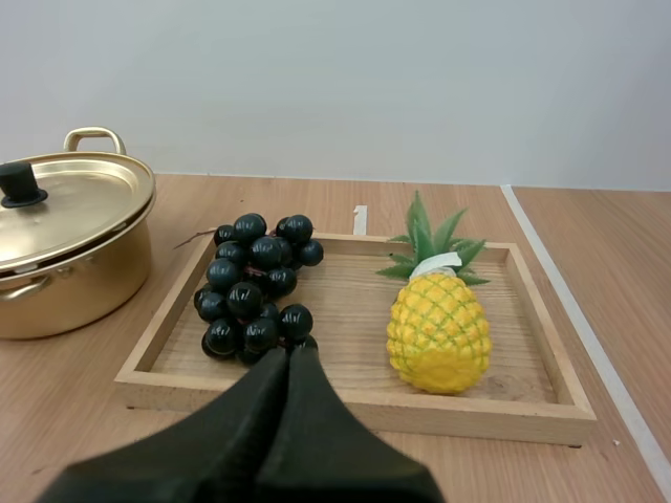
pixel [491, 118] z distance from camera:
16.7 inches
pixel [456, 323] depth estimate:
8.2 inches
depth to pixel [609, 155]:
17.2 inches
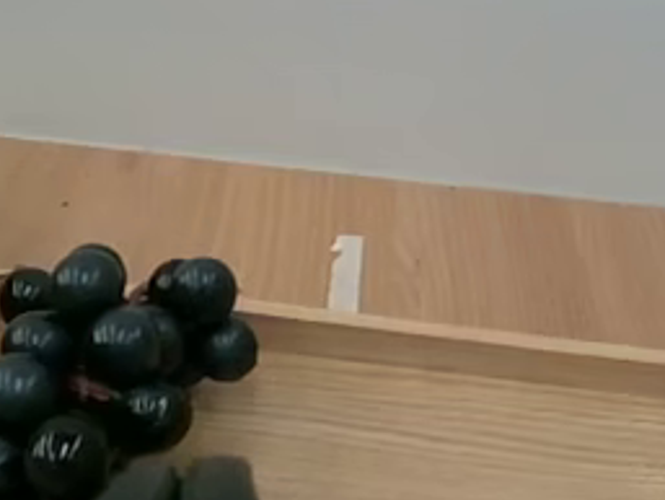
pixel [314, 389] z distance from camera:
13.5 inches
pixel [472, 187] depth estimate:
19.5 inches
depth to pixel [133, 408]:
10.6 inches
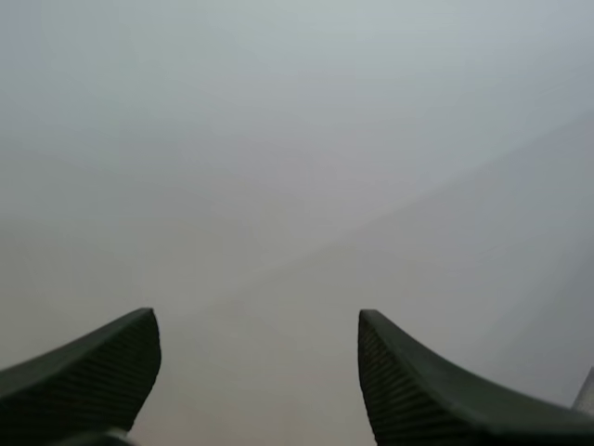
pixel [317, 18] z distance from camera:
11.9 inches
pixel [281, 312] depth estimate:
15.9 inches
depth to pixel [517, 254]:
15.1 inches
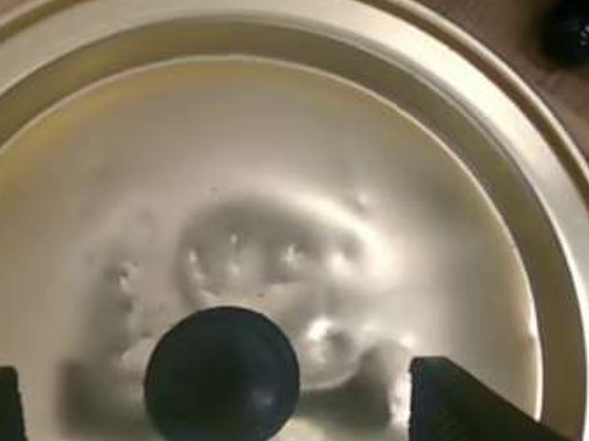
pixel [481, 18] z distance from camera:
8.4 inches
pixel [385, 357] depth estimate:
5.3 inches
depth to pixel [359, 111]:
5.7 inches
